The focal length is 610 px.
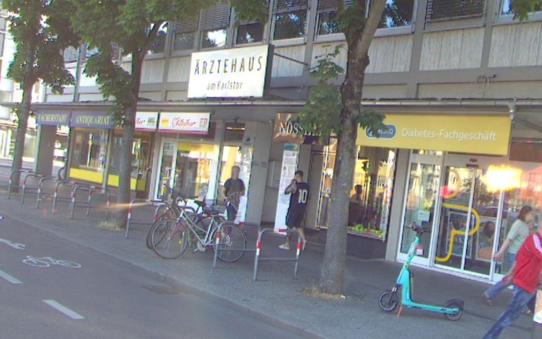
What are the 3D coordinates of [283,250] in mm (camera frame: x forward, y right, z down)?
(13680, 294, 1748)

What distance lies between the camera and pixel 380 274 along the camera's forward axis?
1178 cm

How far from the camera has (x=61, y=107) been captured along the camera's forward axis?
23.9m

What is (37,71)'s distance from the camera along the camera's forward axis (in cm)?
2030

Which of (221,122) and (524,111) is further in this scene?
(221,122)

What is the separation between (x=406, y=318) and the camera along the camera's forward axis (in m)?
8.13

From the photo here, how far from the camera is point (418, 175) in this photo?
13648 millimetres

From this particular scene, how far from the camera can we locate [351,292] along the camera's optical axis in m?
9.57

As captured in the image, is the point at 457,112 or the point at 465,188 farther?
the point at 465,188

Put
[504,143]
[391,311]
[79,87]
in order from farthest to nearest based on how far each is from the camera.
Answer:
[79,87]
[504,143]
[391,311]

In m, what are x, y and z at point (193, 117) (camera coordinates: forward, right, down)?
(17.47, -2.09, -1.36)

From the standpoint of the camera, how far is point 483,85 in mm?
12255

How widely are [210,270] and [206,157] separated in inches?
381

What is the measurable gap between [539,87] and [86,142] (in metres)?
21.0

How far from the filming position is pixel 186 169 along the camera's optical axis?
22.5 m

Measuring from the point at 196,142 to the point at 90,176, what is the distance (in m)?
7.55

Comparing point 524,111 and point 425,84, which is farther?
point 425,84

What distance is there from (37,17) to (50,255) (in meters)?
10.8

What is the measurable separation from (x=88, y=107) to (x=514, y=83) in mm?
14916

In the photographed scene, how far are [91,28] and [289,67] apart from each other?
534 centimetres

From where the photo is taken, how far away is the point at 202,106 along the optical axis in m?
16.5

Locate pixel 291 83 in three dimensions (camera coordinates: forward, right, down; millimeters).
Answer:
(16772, 595, -2234)

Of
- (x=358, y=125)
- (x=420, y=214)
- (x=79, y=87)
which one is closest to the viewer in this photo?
(x=358, y=125)
